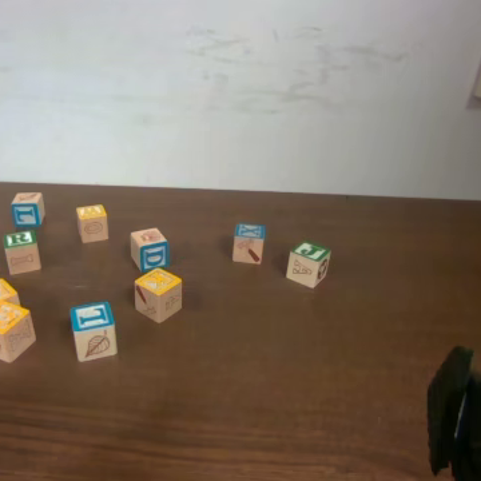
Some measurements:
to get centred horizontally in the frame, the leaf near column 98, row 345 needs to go right.
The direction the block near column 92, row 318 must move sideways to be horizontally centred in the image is right.
